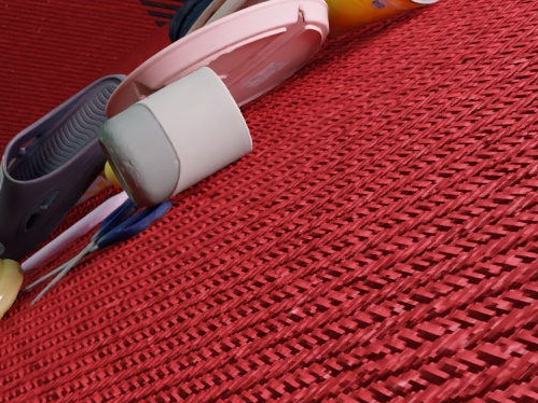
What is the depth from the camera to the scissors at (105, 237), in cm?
87.0
